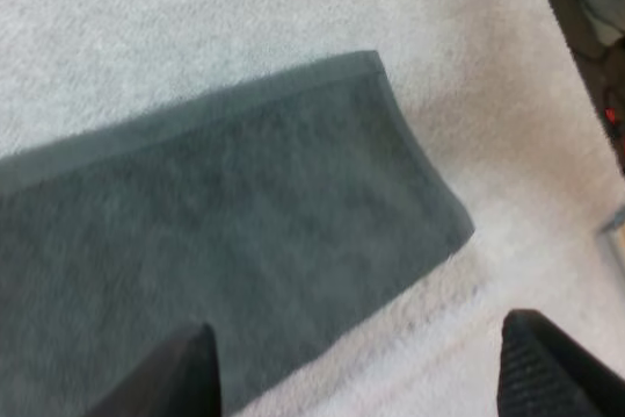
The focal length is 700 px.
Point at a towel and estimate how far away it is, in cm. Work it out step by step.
Pixel: (203, 231)
Edges: (152, 114), (244, 406)
Size in the image = √((244 - 152)² + (406 - 114)²) = 306 px
Real size ≈ 14.2 cm
Depth = focal length × real size / size in the image = 700 × 14.2 / 306 = 32.5 cm
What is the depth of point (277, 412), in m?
0.338
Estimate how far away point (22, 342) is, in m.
0.273
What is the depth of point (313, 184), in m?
0.389
